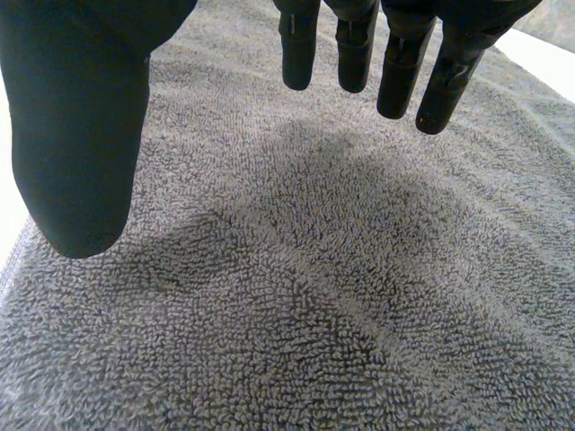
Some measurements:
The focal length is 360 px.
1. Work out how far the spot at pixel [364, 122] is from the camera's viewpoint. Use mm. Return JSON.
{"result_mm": 222}
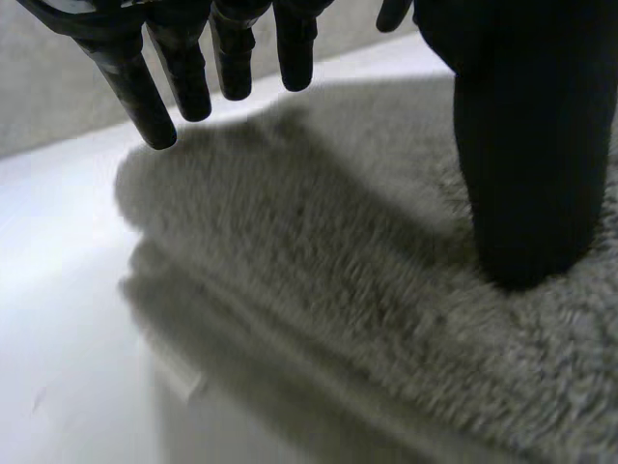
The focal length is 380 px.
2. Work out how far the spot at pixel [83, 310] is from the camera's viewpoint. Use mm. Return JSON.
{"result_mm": 236}
